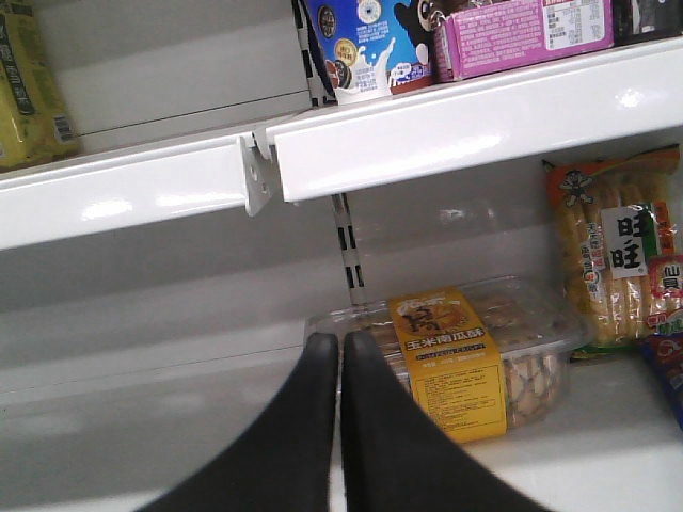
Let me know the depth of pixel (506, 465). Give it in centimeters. 42 centimeters
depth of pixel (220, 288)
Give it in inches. 26 inches
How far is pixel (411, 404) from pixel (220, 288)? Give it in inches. 23 inches
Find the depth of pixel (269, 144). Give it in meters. 0.22 meters
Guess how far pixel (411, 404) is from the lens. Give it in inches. 3 inches
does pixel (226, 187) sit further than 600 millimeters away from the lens no
